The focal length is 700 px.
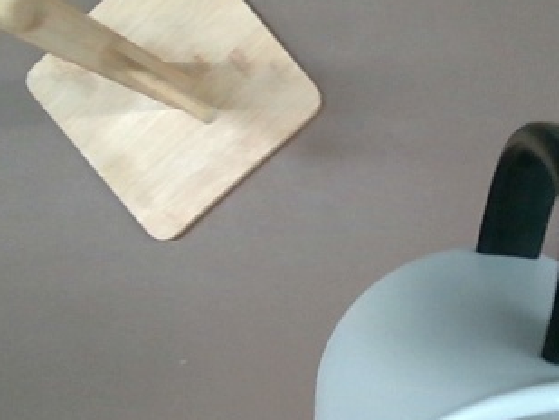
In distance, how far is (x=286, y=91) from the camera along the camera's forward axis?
1.664 feet

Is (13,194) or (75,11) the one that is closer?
(75,11)

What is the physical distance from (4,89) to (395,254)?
31.7 centimetres

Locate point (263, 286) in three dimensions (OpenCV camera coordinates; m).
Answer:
(-0.011, 0.057, 0.519)

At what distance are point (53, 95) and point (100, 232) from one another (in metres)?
0.105

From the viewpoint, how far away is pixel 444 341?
5.19 inches

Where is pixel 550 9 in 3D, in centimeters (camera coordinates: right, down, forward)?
(18.9, -13.9, 48.2)

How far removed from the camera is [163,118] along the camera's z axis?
20.57 inches

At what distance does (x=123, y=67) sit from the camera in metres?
0.335

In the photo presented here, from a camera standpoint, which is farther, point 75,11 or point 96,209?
point 96,209

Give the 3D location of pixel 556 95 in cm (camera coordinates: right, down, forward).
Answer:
(19.4, -8.1, 48.0)

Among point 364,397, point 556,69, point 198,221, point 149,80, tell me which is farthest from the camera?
point 198,221

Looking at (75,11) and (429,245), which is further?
(429,245)

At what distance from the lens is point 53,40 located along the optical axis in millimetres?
246

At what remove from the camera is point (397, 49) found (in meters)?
0.503

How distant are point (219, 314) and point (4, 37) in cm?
26.2

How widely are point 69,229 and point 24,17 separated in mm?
355

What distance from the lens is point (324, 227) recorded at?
0.510 m

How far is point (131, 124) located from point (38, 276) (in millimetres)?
137

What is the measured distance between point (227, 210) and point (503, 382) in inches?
16.69

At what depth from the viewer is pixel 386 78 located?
0.504 meters

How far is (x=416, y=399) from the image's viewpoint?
11.6cm

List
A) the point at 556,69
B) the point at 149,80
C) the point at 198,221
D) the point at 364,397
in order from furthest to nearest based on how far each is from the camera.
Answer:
the point at 198,221 > the point at 556,69 > the point at 149,80 > the point at 364,397
